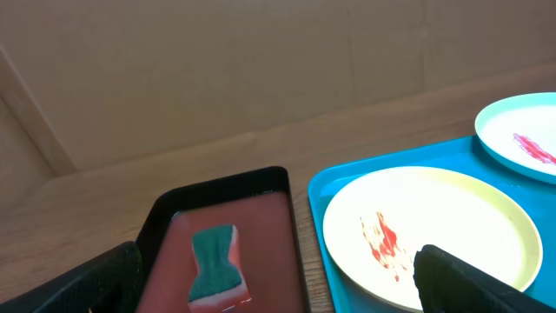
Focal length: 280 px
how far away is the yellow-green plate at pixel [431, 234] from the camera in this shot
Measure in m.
0.284 m
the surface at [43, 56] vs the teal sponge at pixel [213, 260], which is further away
the surface at [43, 56]
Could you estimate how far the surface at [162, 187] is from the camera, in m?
0.505 m
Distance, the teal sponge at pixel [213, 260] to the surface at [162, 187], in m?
0.262 m
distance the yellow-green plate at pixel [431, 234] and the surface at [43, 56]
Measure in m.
0.726 m
